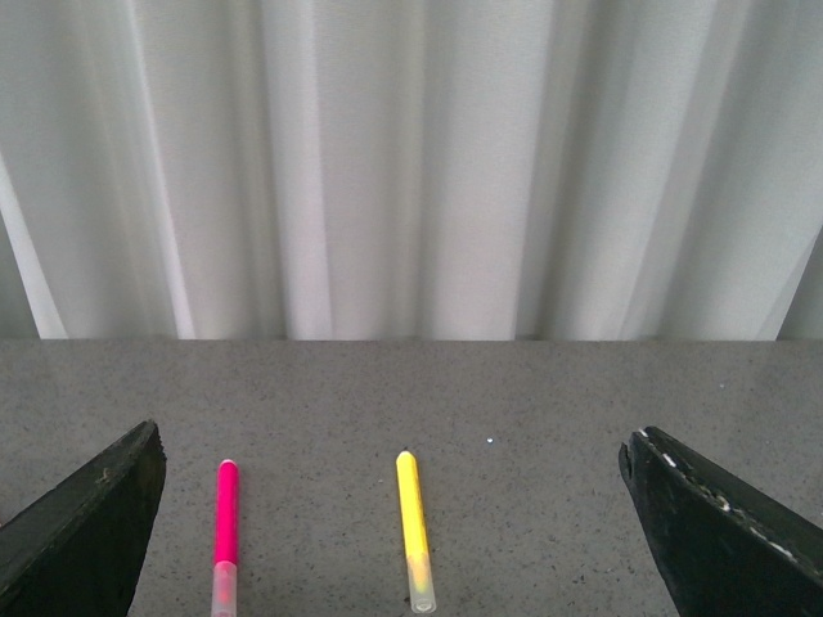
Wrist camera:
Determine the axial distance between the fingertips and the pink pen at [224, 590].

10.7 cm

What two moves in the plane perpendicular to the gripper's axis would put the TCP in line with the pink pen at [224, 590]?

8.4 cm to the left, 23.9 cm down

